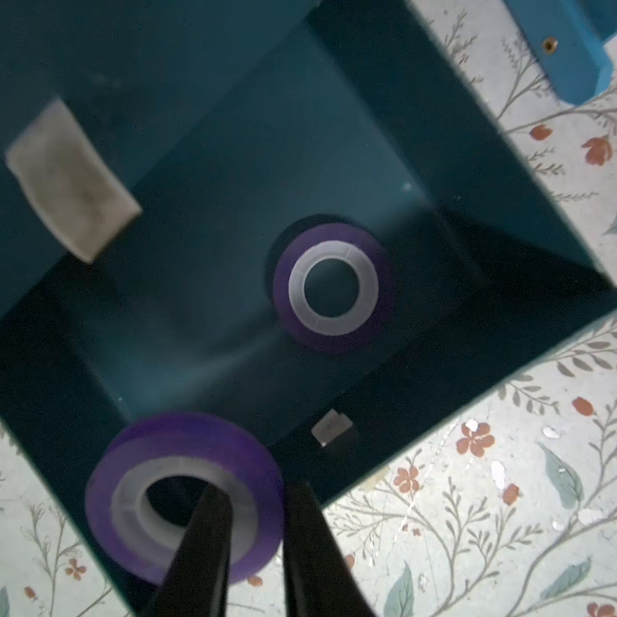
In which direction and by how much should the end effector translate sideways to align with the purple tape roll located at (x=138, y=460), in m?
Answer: My estimate is 0.031 meters to the left.
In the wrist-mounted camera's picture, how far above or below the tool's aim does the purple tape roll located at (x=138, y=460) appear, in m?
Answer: 0.018 meters up relative to the gripper axis.
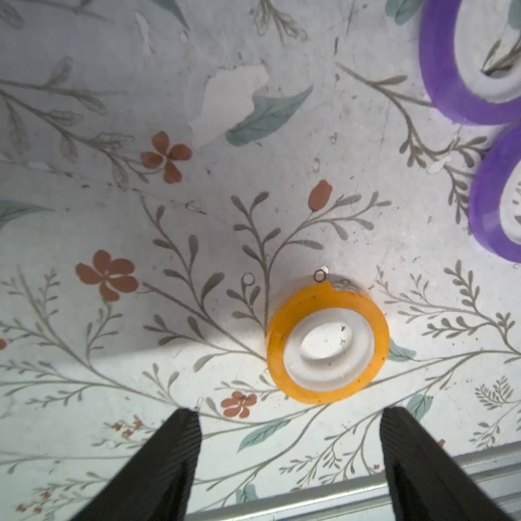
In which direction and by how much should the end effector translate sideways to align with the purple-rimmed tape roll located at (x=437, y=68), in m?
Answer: My estimate is 0.049 meters to the right.
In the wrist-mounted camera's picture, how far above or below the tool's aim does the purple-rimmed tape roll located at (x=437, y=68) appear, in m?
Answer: 0.098 meters up relative to the gripper axis.
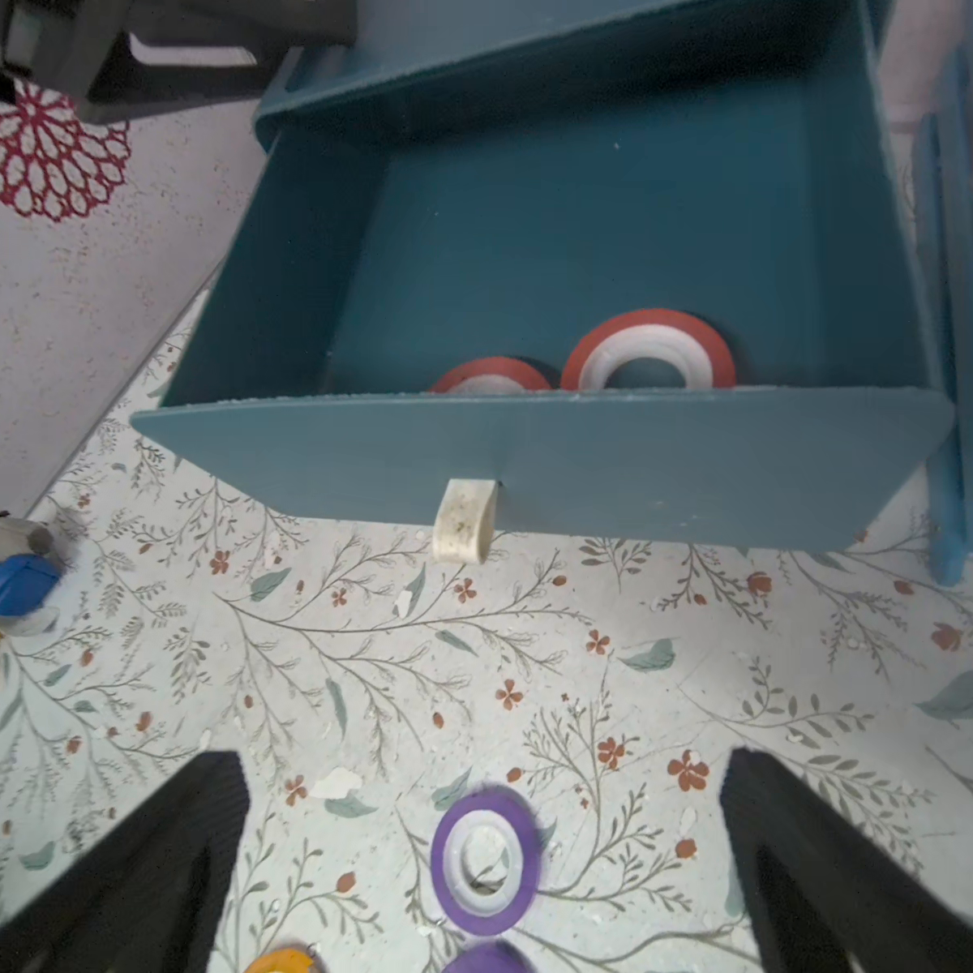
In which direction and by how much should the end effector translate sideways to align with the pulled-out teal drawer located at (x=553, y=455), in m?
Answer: My estimate is 0.015 meters to the right.
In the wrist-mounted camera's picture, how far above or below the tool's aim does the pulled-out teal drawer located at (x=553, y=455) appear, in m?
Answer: 0.038 meters up relative to the gripper axis.
